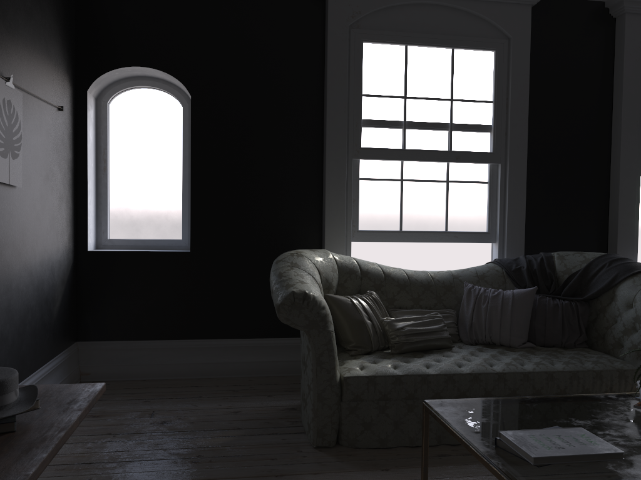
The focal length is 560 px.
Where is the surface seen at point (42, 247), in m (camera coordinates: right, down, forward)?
(-1.89, -0.02, 3.77)

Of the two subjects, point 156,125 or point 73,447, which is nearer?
point 73,447

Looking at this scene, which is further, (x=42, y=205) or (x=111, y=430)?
(x=42, y=205)

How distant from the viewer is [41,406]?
1775 millimetres

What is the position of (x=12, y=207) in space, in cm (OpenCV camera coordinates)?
(-180, -26, 325)

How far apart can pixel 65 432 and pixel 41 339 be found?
8.17ft

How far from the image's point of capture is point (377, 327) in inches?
151

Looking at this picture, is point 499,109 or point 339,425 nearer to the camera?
point 339,425

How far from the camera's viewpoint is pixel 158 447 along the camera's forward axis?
10.7ft

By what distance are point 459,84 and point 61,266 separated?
12.0 feet

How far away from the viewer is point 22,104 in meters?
3.39

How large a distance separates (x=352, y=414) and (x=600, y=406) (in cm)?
142

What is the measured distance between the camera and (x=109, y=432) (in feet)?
11.4

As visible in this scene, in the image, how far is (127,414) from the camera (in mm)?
3803

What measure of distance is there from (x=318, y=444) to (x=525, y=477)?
1.78m

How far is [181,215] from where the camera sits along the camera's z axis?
502 centimetres

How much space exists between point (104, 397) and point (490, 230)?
139 inches

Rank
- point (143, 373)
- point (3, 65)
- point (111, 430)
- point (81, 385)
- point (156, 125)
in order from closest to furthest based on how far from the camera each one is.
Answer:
point (81, 385) → point (3, 65) → point (111, 430) → point (143, 373) → point (156, 125)

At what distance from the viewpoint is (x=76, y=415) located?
1.69m

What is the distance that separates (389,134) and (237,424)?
2735 millimetres

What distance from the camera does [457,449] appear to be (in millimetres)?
3284

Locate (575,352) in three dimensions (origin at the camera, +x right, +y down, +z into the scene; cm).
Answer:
(178, 71, 387)

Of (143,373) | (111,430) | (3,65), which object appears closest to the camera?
(3,65)
